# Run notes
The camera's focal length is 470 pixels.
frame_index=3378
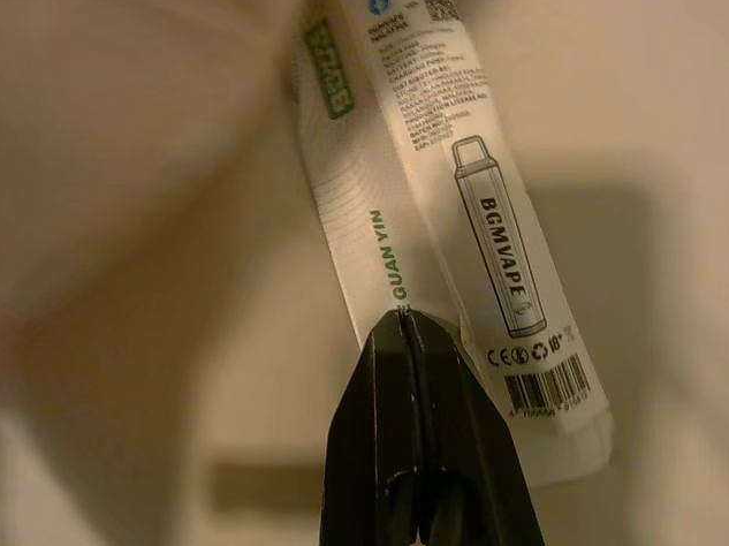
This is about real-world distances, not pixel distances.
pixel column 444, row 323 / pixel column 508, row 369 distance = 1.6 cm.
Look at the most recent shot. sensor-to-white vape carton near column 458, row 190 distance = 10.0 cm.
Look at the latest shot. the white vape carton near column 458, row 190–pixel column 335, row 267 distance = 3.3 cm.
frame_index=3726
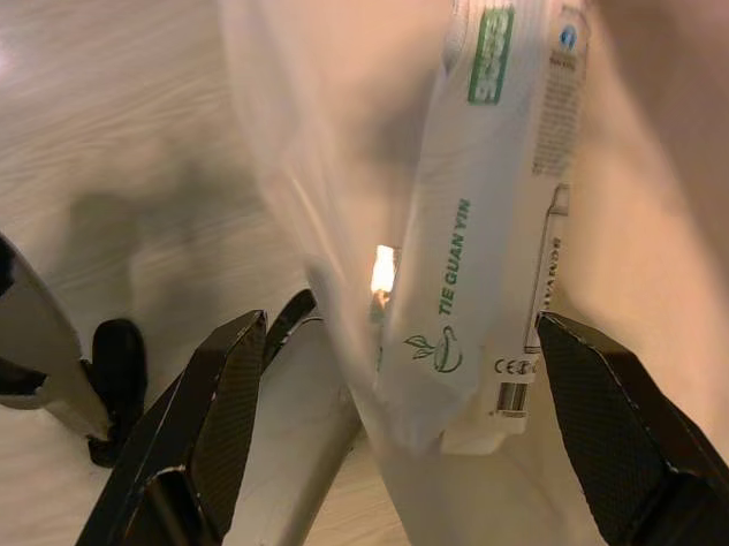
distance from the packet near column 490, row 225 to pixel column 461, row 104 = 3.3 cm.
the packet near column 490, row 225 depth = 12.2 cm.
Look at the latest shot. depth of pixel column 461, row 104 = 12.1 cm.
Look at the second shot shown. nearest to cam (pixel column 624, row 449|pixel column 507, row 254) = Pixel column 624, row 449.
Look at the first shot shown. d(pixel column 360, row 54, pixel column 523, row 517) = 9.8 cm.
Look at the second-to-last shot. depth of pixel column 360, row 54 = 10.9 cm.
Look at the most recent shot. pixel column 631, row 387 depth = 7.9 cm.
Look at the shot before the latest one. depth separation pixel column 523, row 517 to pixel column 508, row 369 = 3.6 cm.
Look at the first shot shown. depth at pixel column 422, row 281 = 10.3 cm.
